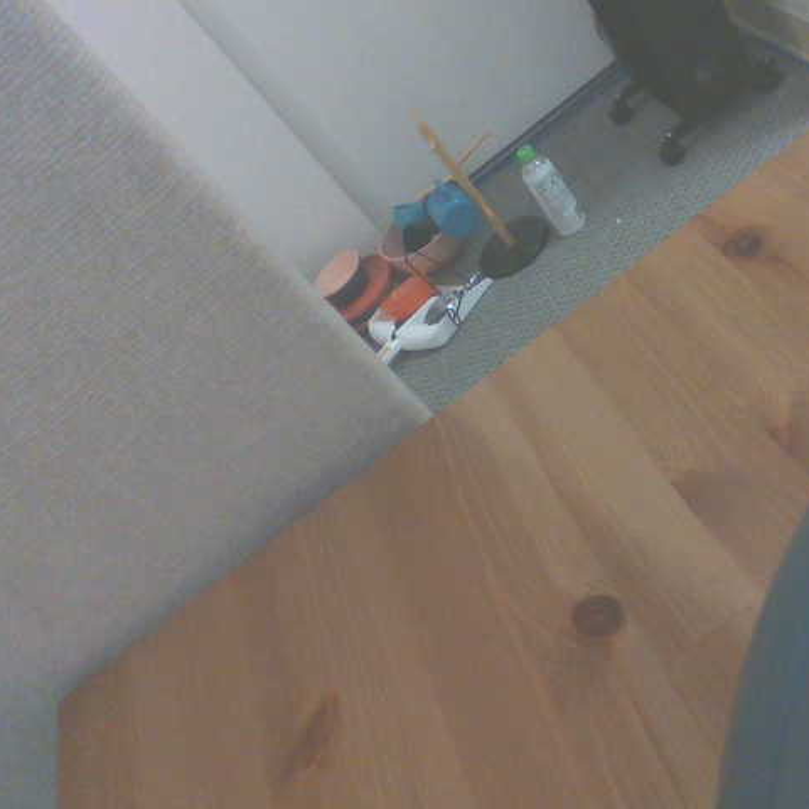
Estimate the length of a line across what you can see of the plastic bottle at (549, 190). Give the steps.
Actual span: about 21.9 cm
Opposite edges: (522, 148), (576, 231)
Apparent span = sqrt((576 - 522)^2 + (231 - 148)^2) = 99 px
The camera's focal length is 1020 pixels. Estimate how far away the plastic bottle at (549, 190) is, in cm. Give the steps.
Depth = focal length * actual span / apparent span = 1020 * 21.9 / 99 = 225.6 cm
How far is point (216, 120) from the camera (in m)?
2.33
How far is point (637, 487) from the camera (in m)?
0.47
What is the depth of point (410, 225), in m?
2.49
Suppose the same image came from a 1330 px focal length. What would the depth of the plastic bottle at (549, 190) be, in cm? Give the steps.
Depth = focal length * actual span / apparent span = 1330 * 21.9 / 99 = 294.2 cm
